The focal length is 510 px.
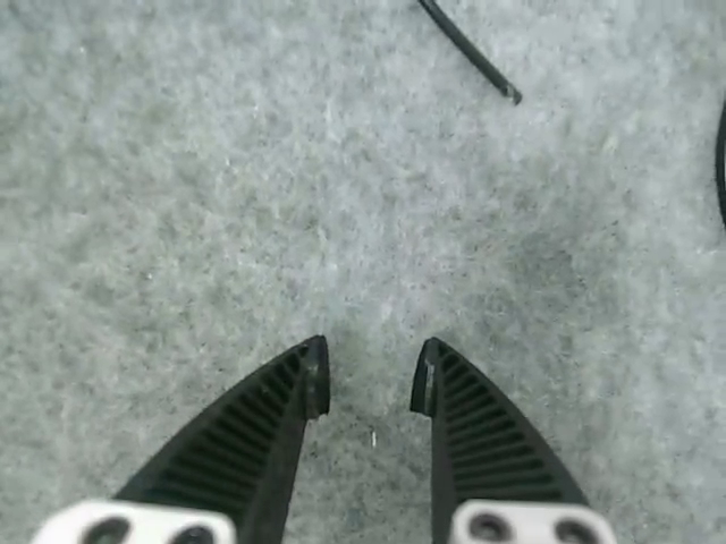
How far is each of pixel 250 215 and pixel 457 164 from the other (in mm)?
57

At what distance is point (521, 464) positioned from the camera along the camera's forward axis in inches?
3.49

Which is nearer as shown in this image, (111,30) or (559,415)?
(111,30)

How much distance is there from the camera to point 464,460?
3.57 inches

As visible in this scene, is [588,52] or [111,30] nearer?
[111,30]

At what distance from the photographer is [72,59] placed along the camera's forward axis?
0.393ft

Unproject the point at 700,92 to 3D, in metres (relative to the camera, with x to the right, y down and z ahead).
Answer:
(0.100, -0.055, 0.157)

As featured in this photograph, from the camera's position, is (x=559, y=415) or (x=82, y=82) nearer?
(x=82, y=82)

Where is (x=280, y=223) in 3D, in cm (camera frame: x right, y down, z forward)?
(-2.3, -1.2, 13.0)

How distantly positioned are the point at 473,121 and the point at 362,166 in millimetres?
34

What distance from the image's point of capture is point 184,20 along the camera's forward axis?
0.410 ft

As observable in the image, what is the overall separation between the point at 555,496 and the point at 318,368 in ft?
0.186

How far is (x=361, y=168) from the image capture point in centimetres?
13.4

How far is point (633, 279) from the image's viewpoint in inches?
5.98

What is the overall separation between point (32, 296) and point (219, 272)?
0.042 metres

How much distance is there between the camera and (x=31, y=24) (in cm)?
11.8

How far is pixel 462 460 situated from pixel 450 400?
0.018 meters

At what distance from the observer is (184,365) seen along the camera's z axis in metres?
0.125

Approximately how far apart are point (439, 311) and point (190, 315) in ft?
0.211

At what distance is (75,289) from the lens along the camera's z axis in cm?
12.0

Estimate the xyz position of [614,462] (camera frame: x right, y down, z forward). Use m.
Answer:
(0.071, 0.056, 0.151)
